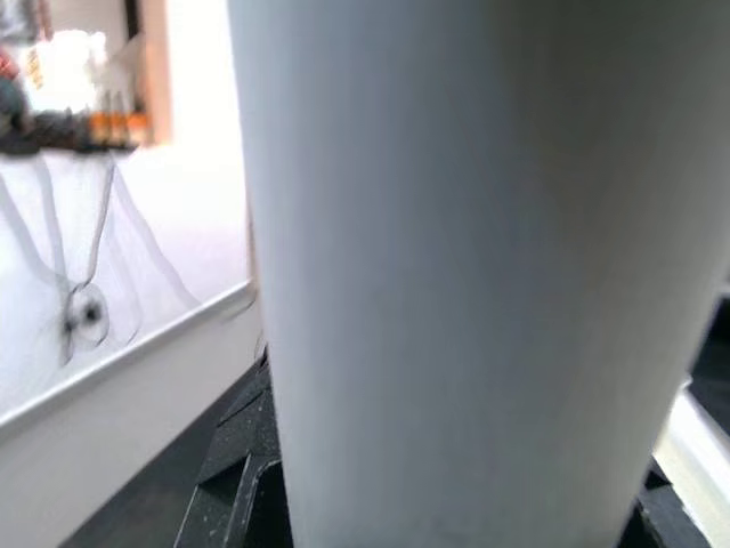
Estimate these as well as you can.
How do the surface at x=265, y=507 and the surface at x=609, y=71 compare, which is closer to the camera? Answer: surface at x=609, y=71
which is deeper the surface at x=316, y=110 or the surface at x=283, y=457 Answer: surface at x=283, y=457
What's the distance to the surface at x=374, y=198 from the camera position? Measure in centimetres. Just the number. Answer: 4.6
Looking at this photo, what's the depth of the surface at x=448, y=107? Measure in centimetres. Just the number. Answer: 4.2
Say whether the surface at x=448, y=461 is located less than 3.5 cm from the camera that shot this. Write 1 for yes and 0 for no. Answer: 0
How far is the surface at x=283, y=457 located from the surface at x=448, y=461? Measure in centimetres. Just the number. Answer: 2.5
